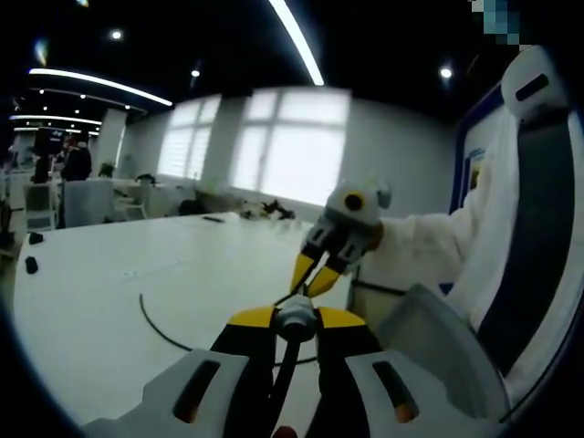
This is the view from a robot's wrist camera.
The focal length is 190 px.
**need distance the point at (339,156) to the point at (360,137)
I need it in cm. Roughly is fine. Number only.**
39

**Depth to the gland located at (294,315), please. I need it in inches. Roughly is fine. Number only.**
4

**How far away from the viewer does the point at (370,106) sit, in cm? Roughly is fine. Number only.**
215

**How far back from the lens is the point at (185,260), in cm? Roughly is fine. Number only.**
64

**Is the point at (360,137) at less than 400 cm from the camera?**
Yes

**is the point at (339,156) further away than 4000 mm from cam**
No

